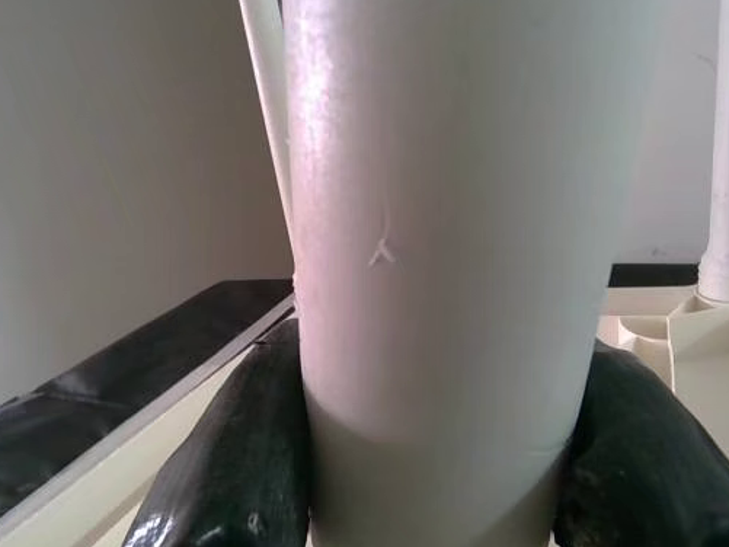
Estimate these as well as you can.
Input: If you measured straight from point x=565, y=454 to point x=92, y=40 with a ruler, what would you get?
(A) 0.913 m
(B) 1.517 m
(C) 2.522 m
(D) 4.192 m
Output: A
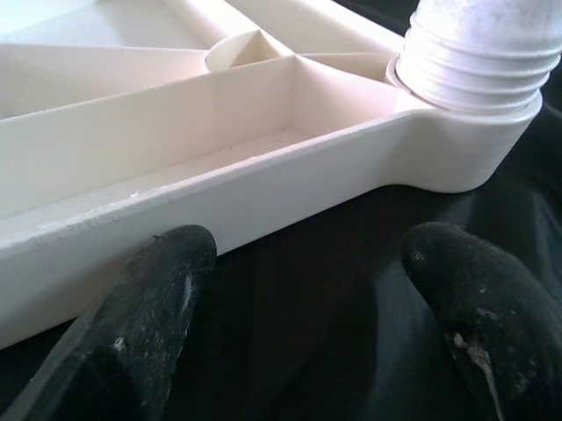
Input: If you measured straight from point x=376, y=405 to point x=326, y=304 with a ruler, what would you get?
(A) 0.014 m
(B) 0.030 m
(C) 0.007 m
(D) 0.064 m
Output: B
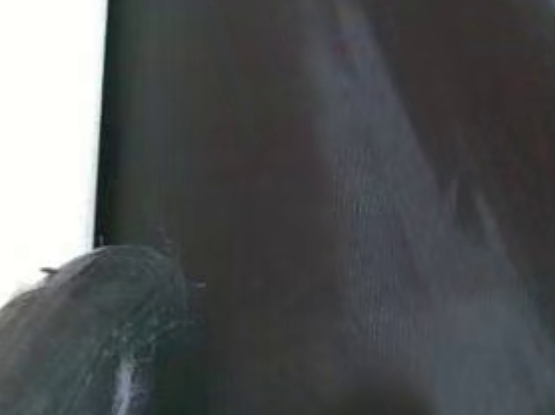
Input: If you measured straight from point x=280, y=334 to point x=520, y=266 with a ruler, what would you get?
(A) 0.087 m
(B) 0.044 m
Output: B
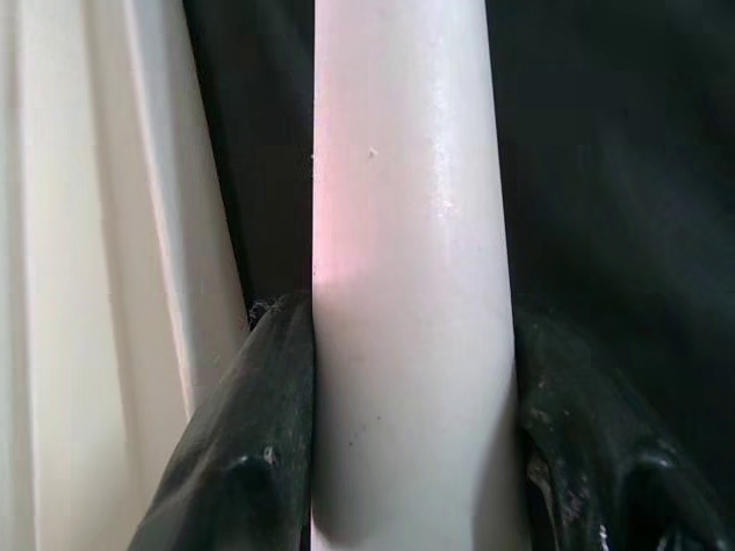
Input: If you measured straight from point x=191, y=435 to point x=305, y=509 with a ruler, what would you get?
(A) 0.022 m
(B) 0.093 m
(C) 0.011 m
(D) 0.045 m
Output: A
